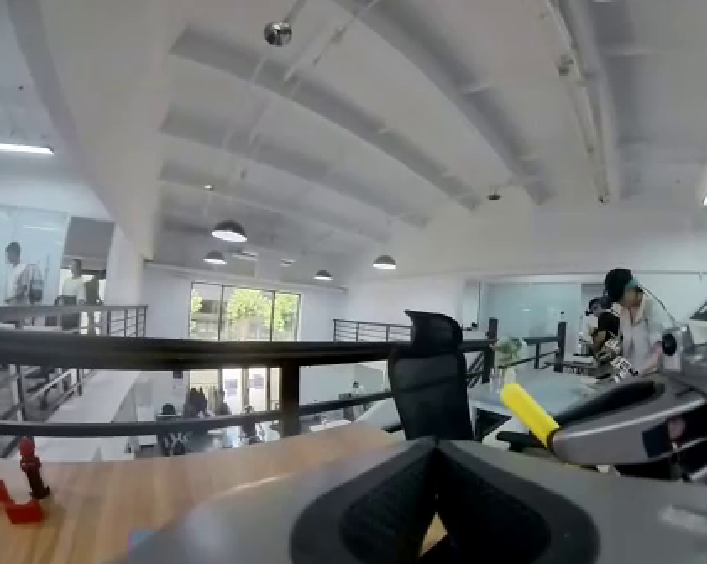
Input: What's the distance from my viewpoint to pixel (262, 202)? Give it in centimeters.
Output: Approximately 537.4 centimeters.
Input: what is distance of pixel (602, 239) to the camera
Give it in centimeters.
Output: The camera is 285.2 centimeters from pixel (602, 239).
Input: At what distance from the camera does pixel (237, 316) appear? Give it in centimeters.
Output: Looks like 598.1 centimeters.
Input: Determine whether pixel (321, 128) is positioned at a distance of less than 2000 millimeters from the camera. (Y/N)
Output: N
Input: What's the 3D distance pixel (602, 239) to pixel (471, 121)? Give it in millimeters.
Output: Approximately 2899 millimeters.
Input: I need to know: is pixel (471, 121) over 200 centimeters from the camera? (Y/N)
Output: Y
